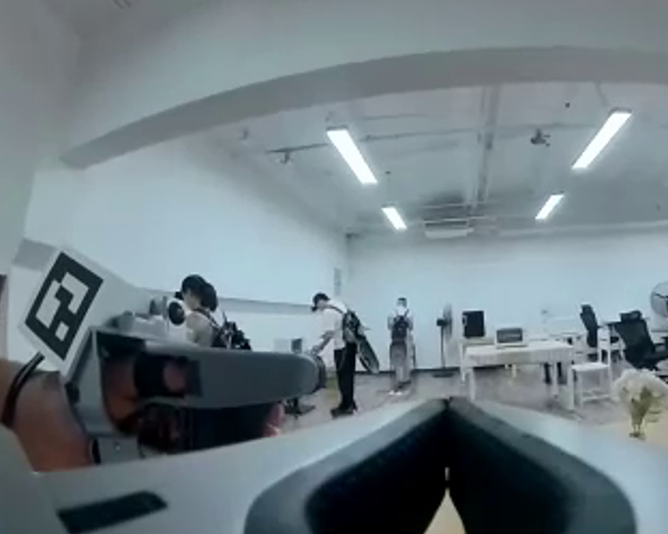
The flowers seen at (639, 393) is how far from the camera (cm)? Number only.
50.1
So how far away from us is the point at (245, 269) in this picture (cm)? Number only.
403.7
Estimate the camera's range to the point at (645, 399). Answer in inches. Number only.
19.2
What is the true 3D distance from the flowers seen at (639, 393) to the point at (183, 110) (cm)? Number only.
192.4
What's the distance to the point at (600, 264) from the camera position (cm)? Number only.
437.5
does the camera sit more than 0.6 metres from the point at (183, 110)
yes
